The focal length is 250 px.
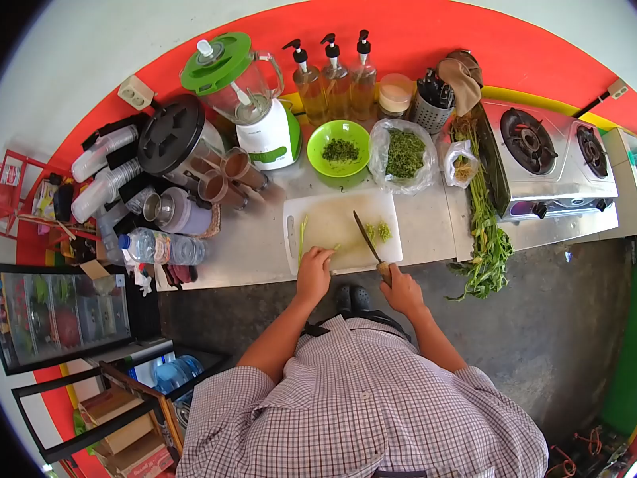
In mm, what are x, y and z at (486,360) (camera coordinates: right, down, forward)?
(1053, 780, 1144)

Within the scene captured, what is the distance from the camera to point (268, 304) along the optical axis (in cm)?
144.4

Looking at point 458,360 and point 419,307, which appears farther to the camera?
point 419,307

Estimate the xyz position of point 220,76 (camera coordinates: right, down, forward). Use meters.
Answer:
(-0.170, -0.270, 0.318)

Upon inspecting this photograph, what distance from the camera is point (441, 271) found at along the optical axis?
124.3 cm

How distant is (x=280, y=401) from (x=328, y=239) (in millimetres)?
454

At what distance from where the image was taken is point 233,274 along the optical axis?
0.700 meters

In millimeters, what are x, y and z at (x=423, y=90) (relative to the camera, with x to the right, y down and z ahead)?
(255, -377, 493)

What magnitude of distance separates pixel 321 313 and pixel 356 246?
2.796 ft

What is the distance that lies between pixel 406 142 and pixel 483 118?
0.862 ft

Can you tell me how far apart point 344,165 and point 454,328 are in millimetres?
1218

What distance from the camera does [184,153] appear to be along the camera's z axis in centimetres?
47.5

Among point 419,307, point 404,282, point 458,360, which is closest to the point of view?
point 458,360

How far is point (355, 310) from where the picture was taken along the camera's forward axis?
52.64 inches

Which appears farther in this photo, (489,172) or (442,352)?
(489,172)

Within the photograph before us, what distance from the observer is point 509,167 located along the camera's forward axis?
1.563 feet

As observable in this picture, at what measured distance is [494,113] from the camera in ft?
1.618

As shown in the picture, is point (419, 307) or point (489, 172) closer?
point (419, 307)

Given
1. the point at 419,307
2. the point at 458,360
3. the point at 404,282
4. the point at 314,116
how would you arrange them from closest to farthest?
the point at 458,360, the point at 419,307, the point at 404,282, the point at 314,116

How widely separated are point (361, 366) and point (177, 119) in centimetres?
63.0

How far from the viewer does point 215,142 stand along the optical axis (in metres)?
0.582

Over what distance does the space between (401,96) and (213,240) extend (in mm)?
694

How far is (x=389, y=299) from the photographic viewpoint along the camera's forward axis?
55.1 cm
